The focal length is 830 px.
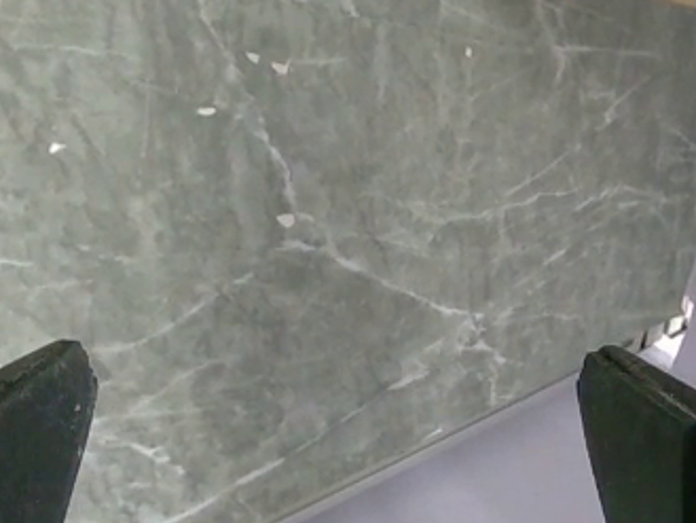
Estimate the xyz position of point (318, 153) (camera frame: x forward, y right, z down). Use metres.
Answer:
(0.413, -0.014, -0.053)

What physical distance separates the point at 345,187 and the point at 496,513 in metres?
0.28

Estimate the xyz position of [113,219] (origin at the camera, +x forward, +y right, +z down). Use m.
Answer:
(0.365, -0.102, -0.018)

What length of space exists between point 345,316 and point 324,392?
0.05 meters

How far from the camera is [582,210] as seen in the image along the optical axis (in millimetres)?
563

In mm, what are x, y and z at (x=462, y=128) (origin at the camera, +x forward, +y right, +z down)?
(463, 64, -74)

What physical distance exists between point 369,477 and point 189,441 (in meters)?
0.16

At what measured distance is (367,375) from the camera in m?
0.50

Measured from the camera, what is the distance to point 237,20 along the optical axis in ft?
1.18

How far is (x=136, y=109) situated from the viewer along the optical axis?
0.35m

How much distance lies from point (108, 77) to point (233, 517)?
0.27 metres

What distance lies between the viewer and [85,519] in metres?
0.43

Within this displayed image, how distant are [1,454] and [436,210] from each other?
15.15 inches

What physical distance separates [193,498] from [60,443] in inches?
13.73

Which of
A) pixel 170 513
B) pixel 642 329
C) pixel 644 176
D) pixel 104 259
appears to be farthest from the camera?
pixel 642 329

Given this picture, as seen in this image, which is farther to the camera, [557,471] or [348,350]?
[557,471]

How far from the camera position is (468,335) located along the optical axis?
54.7 cm

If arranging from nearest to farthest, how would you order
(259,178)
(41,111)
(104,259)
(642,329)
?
1. (41,111)
2. (104,259)
3. (259,178)
4. (642,329)

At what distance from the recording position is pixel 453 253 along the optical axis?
503 mm

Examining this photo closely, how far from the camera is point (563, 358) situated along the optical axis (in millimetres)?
628

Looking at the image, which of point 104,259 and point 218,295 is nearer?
point 104,259

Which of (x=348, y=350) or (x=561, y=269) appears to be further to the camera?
(x=561, y=269)

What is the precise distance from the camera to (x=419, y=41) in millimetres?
421
